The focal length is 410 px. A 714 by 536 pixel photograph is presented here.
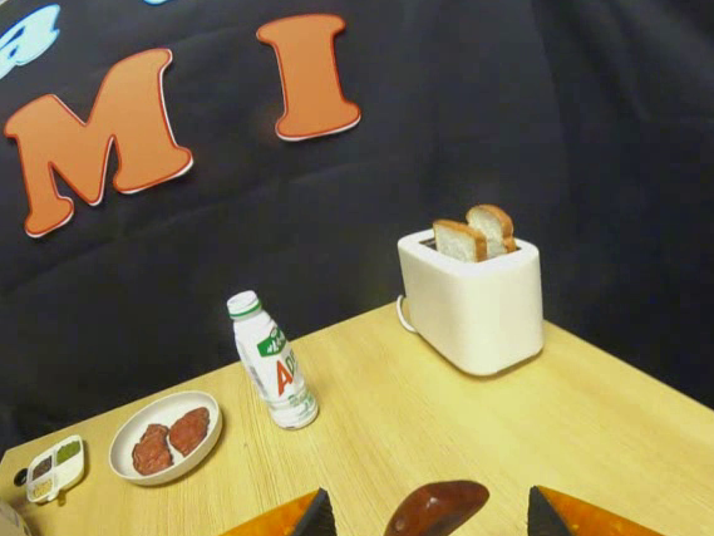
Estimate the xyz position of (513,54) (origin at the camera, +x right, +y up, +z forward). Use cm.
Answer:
(32.5, 57.5, 74.8)

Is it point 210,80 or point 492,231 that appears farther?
point 210,80

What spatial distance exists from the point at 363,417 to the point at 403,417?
5.3 cm

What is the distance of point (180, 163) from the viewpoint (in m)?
0.667

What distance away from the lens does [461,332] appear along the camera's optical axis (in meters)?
0.452

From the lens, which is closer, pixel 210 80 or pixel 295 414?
pixel 295 414

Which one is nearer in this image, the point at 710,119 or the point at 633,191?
the point at 710,119

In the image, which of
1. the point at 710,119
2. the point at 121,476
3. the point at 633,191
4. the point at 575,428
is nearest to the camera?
the point at 575,428

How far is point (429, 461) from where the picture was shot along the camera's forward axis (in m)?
0.359

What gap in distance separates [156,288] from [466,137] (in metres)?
0.715

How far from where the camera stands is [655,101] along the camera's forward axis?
0.547 meters

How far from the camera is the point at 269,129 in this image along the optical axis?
27.58 inches

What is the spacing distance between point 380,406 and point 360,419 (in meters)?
0.035

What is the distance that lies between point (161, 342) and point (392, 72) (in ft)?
2.501

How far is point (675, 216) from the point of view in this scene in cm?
59.1

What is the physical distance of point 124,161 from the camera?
63.0 centimetres

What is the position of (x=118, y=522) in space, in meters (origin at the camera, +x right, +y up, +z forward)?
(-0.336, -0.347, 0.348)

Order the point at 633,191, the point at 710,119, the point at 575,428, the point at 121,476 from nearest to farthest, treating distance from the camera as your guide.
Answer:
1. the point at 575,428
2. the point at 121,476
3. the point at 710,119
4. the point at 633,191

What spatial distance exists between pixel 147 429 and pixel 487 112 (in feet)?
3.105

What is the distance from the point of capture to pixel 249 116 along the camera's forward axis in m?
0.681

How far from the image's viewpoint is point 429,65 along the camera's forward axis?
28.78 inches

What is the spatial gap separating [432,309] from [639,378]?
28.7 cm

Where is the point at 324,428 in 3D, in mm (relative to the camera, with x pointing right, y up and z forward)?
(-46, -224, 462)
